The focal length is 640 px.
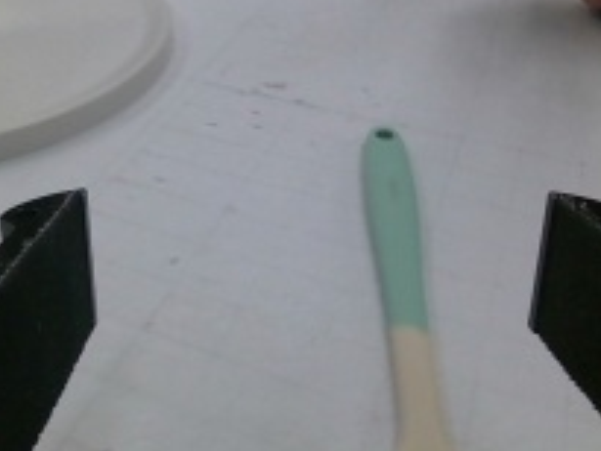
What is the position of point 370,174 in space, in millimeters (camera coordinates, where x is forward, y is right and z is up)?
(243, 26, 20)

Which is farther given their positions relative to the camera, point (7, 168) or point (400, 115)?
point (400, 115)

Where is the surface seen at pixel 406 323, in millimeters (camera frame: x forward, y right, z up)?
(192, 31, -29)

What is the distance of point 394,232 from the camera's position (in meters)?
0.22

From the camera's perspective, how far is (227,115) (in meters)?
0.28

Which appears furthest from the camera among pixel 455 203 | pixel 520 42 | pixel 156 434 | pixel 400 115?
pixel 520 42

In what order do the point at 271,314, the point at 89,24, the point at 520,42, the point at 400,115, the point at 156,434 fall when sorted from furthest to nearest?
the point at 520,42 > the point at 89,24 > the point at 400,115 > the point at 271,314 > the point at 156,434

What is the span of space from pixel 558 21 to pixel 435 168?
166mm

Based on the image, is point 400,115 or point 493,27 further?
point 493,27

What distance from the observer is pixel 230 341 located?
0.19 metres

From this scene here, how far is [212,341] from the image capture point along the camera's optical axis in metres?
0.19

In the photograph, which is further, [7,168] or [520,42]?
[520,42]

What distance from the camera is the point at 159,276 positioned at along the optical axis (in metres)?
0.21

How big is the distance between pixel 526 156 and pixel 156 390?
0.573ft

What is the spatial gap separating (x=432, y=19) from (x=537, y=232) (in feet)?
0.57

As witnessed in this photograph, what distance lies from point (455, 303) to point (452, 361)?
0.02m

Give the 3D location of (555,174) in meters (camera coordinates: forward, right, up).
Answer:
(0.256, 0.099, 0.020)

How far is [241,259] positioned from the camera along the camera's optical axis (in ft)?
0.70

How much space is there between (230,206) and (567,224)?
0.15 meters

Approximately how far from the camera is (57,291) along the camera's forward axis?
90 millimetres

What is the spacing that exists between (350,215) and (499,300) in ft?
0.19

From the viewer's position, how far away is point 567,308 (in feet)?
0.33

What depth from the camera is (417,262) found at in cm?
20.9
